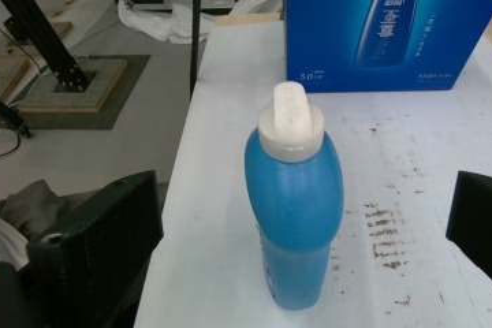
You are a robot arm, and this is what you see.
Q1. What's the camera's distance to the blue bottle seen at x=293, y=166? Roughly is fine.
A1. 0.15 meters

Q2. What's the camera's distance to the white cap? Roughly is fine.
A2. 0.14 meters

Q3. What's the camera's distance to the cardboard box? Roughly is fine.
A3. 0.38 meters

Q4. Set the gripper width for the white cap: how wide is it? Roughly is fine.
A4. 0.03 meters

